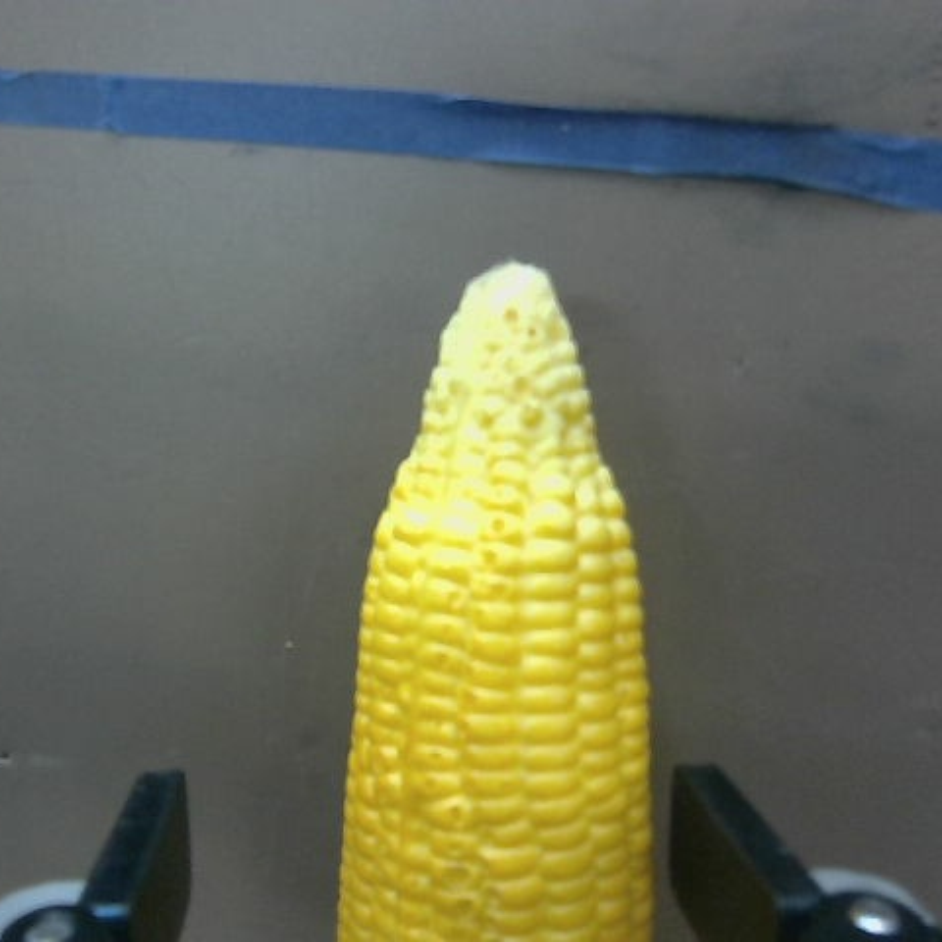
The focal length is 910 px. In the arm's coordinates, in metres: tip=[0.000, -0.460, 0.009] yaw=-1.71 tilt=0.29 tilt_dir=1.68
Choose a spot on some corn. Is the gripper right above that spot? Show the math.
Corn: pixel (497, 815)
Spot straight below the gripper: (422, 800)
Error right in the image ≈ 0.018 m
Error up in the image ≈ 0.019 m
Image right, in the arm's axes = (cos(yaw), sin(yaw)) = (cos(-1.71), sin(-1.71)) = (-0.139, -0.990)
Image up, in the arm's axes = (-sin(yaw), cos(yaw)) = (0.990, -0.139)
Move = error right * image right + error up * image up = 0.018 * (-0.139, -0.990) + 0.019 * (0.990, -0.139) = (0.016, -0.020) m
New position = tip + move = (0.000, -0.460) + (0.016, -0.020) = (0.016, -0.480) m
Length of the move = sqrt(0.016^2 + (-0.020)^2) = 0.026 m
Lined up (within 0.02 m)? 0.026 >= 0.02, so no
